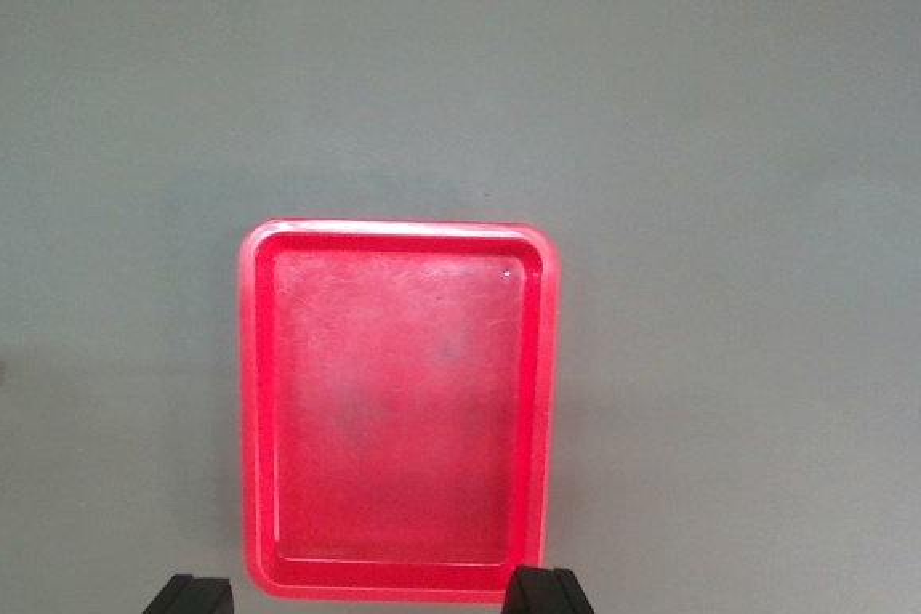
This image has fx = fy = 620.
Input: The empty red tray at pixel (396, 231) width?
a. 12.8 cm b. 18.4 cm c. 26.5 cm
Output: c
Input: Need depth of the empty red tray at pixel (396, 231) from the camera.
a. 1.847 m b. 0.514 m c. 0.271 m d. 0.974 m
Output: b
